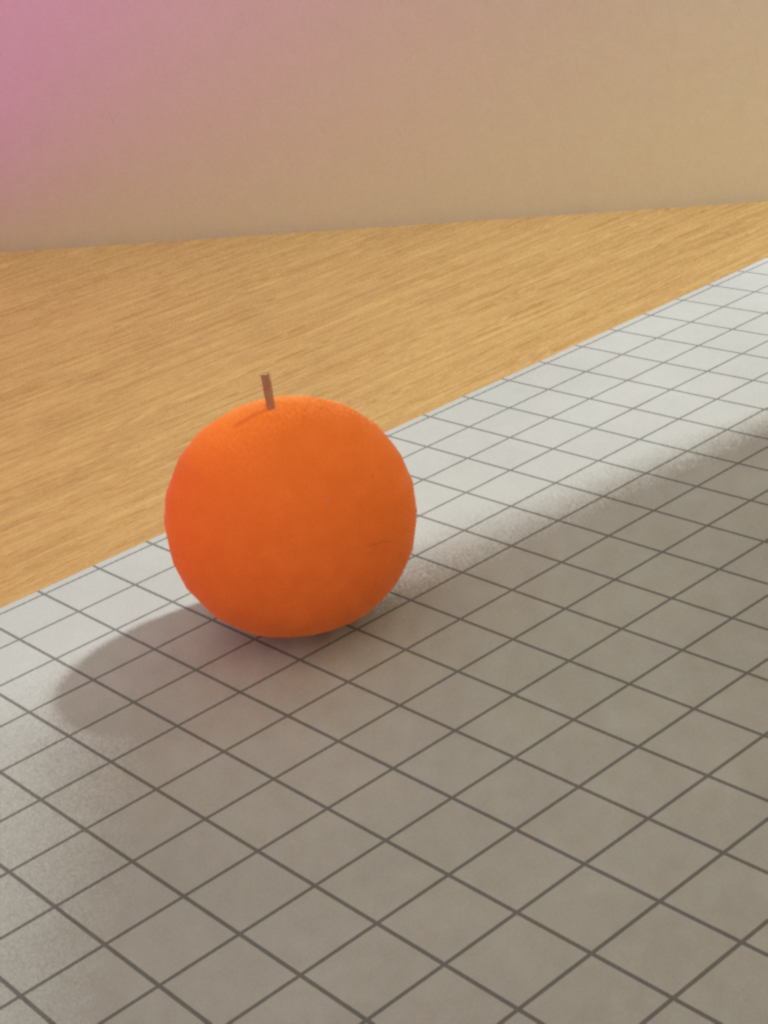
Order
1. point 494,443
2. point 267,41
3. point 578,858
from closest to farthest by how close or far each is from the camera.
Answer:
point 578,858 → point 494,443 → point 267,41

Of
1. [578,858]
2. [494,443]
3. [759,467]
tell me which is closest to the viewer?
[578,858]

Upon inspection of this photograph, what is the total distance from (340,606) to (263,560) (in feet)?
0.09

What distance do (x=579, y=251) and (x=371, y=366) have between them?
650mm

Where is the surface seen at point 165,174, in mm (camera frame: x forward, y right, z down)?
(3706, -484, -748)

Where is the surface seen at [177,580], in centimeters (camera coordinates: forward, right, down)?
(52.1, -6.4, 2.1)

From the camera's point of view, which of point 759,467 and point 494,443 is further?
point 494,443

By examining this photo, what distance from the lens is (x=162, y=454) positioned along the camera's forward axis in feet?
8.34

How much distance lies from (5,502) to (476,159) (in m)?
1.47

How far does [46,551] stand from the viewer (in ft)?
7.43

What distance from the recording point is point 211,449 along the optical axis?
45.0 cm

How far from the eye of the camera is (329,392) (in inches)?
105.82

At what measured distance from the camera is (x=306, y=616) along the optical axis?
44.9 centimetres

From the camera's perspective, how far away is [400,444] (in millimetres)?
598

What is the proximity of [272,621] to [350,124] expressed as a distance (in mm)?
3198

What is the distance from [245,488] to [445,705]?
0.08 meters

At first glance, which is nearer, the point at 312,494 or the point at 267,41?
the point at 312,494

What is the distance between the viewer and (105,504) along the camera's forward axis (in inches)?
94.08

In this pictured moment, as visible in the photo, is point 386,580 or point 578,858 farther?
point 386,580

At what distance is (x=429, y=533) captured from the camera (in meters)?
0.53

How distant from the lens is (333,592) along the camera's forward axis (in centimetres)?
44.5

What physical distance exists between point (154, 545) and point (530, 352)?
2.21 meters

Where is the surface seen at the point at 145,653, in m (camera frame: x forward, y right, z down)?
(0.479, -0.068, 0.040)
